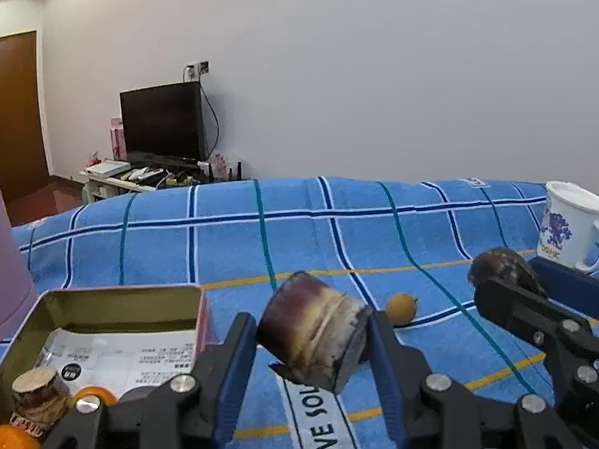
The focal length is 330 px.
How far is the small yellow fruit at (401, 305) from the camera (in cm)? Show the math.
Real span ≈ 2.8 cm
Edges: (401, 292), (401, 327)
Apparent span = 327 - 292 = 35 px
Depth = focal length × real span / apparent span = 330 × 2.8 / 35 = 26.4 cm
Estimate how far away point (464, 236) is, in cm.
37.8
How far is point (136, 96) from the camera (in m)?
1.68
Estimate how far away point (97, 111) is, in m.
2.19
